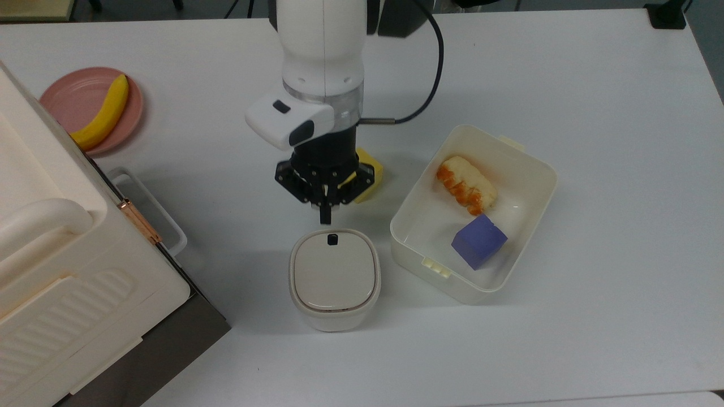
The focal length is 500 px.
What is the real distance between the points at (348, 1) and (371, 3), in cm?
8.8
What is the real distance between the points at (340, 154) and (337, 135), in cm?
2.7
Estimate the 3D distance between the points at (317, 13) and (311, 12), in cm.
0.5
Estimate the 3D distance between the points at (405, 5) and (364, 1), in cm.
7.8
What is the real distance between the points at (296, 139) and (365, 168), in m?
0.140
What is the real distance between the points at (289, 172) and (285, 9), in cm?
22.5
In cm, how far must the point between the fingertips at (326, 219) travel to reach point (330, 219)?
1.2
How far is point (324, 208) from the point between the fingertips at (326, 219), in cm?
3.2
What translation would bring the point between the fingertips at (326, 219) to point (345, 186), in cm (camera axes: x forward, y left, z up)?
-3.5, -2.9, 4.4
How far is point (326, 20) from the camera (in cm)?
45.0
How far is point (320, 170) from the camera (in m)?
0.622
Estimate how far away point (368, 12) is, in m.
0.534
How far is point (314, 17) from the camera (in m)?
0.449
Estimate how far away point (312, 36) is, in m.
0.461
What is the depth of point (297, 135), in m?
0.512
